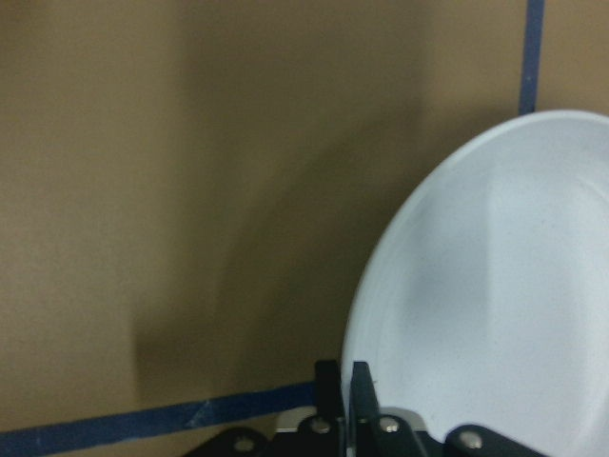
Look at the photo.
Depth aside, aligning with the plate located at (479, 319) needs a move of 6 cm to the right and 1 cm up.
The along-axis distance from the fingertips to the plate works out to 4 cm.
